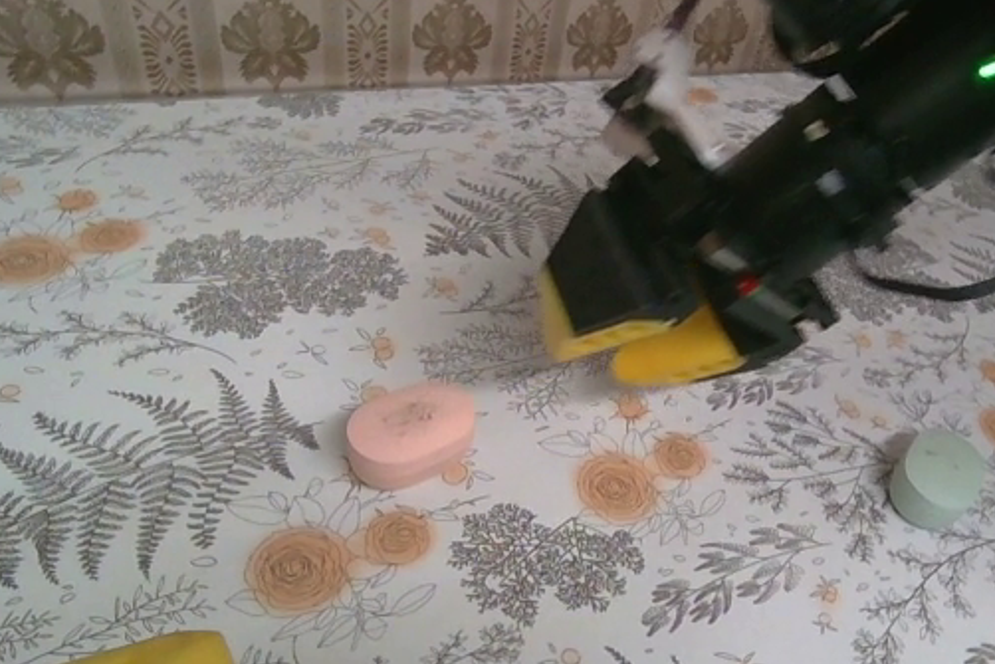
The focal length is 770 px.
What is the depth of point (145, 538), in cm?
30.8
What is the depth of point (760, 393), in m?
0.448
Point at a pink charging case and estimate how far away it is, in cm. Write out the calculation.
Position in the image: (409, 433)
Edge pixels: (347, 457), (475, 414)
Size in pixels = sqrt((475 - 347)^2 + (457 - 414)^2) = 135 px
Actual size ≈ 5.9 cm
Distance from the camera = focal length * actual size / size in pixels = 770 * 5.9 / 135 = 33.7 cm
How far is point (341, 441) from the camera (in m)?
0.362
